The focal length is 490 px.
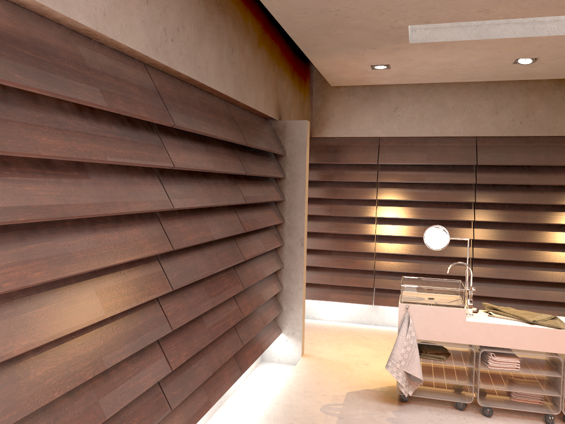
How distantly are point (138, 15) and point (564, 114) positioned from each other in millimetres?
4311

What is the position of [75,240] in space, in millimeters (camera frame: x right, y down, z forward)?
(-711, 98, 1684)

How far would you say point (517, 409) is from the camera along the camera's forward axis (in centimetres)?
309

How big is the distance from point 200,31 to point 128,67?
690mm

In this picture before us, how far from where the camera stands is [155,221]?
2.23 metres

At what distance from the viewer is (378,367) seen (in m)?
3.96

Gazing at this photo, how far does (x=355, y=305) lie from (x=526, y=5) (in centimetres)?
355

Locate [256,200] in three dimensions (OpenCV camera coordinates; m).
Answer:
(-0.18, -0.08, 3.40)

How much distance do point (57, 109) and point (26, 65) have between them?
8.7 inches

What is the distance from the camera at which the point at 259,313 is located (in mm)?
3720

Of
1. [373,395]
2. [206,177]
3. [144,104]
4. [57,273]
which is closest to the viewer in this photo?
[57,273]

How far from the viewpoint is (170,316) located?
7.58 feet

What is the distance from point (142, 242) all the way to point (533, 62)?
348cm

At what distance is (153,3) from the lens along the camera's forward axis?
7.06 ft

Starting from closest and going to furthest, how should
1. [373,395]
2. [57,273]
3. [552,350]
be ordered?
[57,273] < [552,350] < [373,395]

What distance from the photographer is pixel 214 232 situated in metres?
2.75

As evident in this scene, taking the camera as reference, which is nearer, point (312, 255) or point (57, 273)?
point (57, 273)

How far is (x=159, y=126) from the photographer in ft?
7.57

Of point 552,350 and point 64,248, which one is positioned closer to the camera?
point 64,248

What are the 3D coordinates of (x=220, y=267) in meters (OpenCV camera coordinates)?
(-0.36, 0.32, 2.83)

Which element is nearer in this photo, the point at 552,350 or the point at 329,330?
the point at 552,350

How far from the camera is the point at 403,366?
10.5 feet

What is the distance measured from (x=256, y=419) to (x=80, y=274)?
197 cm
